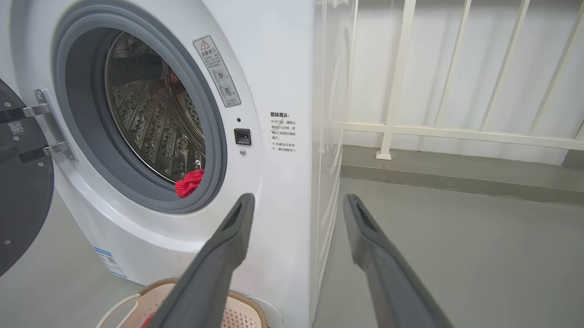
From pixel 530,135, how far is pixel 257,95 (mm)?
Just about 1190 mm.
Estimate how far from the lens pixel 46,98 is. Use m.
About 0.370 m from the camera.
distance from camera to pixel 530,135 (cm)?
I'd estimate 86.4 cm.
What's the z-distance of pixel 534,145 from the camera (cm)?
It's about 85.2 cm away.
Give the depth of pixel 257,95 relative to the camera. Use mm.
Its depth is about 240 mm.
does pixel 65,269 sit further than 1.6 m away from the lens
No.
